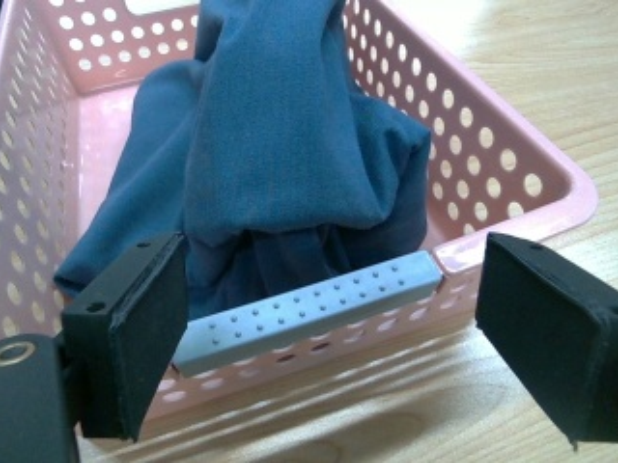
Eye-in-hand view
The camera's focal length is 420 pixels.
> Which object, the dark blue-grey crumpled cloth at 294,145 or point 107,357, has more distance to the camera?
Looks like the dark blue-grey crumpled cloth at 294,145.
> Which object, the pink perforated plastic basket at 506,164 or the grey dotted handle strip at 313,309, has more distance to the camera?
Looks like the pink perforated plastic basket.
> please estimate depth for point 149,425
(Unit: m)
The camera is 0.176 m from point 149,425.
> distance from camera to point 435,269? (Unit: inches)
4.8 in.
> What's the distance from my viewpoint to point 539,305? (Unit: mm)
Close to 78 mm.
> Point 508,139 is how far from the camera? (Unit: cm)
The camera is 16.9 cm from point 508,139.
